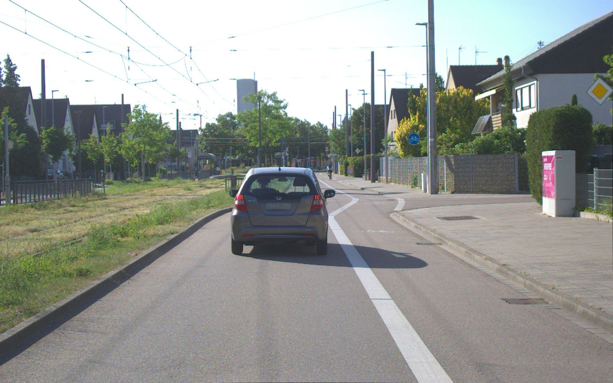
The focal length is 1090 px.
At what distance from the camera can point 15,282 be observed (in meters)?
10.6

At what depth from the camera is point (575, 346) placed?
9817mm

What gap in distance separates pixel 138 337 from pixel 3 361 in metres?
1.74

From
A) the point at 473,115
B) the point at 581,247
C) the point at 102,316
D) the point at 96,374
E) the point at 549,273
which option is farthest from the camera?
the point at 473,115

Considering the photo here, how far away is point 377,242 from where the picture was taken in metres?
22.4

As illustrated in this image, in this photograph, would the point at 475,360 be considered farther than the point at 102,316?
No

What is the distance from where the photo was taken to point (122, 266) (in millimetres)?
15563

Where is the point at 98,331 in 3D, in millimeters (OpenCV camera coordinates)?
(-1969, 1361, 10456)

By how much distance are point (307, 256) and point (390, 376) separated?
10532 mm

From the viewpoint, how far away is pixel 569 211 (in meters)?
27.3

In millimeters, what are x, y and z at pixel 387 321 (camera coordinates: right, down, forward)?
(857, 1376, 11333)

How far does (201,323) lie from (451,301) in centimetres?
337

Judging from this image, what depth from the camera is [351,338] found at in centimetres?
1015

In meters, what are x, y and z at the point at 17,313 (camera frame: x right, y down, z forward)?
(-2.91, 1.27, 11.08)

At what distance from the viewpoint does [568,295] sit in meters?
12.8

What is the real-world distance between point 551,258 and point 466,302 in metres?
4.61

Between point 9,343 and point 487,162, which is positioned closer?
point 9,343

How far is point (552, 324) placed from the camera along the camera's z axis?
11209 millimetres

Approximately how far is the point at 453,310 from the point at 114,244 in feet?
28.1

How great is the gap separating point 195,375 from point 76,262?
646 centimetres

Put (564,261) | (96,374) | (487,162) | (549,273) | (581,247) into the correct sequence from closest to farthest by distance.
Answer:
(96,374) → (549,273) → (564,261) → (581,247) → (487,162)

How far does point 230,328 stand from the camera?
35.5 ft

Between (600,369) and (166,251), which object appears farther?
(166,251)
